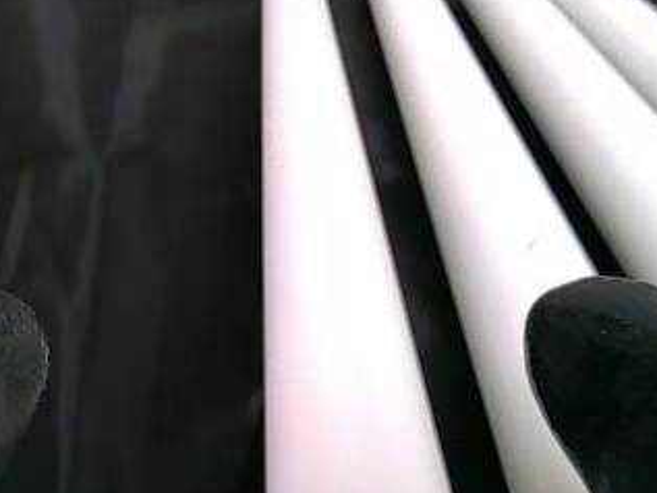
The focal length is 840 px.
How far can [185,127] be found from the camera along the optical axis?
264 mm

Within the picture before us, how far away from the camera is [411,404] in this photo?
5.94 inches

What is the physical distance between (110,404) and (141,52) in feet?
0.575

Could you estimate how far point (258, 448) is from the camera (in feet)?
0.551

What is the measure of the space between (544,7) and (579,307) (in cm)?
22.5

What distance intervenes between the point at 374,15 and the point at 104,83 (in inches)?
4.15

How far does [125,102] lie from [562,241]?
6.07 inches

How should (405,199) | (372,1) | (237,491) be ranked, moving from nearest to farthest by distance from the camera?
(237,491)
(405,199)
(372,1)

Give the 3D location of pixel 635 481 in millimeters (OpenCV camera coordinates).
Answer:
(29, 23, 84)

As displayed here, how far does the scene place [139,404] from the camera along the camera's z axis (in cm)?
17.1

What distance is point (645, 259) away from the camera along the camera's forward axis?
0.199 m

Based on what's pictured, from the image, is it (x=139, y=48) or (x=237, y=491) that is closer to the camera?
(x=237, y=491)

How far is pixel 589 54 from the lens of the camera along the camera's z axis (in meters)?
0.267

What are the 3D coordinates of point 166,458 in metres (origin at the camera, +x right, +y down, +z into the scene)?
(-0.032, 0.042, 0.162)

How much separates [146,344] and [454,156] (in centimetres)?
9.3

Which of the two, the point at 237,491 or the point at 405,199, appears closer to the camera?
the point at 237,491

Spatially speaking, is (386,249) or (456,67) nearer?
(386,249)

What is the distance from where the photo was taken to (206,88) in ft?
0.943

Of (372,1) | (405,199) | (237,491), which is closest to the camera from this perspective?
(237,491)

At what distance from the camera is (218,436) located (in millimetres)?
169

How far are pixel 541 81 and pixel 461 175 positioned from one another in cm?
6.5

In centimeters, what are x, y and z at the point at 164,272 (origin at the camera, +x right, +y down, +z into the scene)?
(-4.1, 0.7, 20.4)

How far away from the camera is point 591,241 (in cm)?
22.2
